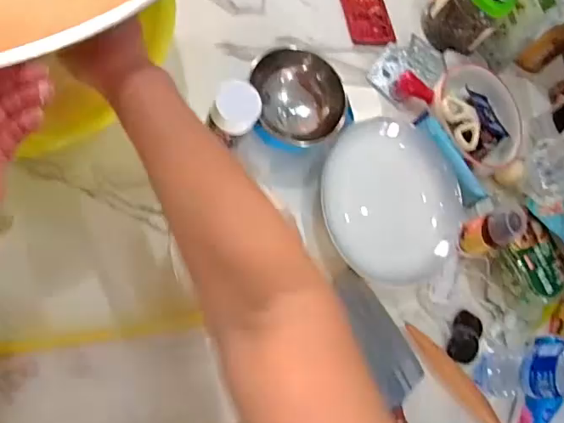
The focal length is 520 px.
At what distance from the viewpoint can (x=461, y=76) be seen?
28.01 inches

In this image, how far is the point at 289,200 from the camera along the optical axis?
0.635 metres

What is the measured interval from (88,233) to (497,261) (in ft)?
1.797

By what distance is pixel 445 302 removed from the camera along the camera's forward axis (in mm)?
678

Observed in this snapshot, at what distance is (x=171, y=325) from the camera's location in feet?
1.735

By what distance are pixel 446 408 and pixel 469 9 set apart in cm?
52.9

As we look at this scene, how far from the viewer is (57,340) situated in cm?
49.9

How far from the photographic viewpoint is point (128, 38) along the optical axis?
407mm

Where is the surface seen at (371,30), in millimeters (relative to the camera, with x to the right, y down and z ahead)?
(144, -252, 730)

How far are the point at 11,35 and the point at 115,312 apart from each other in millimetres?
318

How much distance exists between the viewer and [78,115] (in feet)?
1.801

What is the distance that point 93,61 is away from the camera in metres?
0.383

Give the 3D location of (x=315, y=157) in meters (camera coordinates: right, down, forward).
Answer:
(0.043, -0.065, 0.650)

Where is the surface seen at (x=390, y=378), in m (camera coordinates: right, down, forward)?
(0.148, 0.206, 0.629)

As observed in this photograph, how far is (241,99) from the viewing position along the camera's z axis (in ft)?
1.733
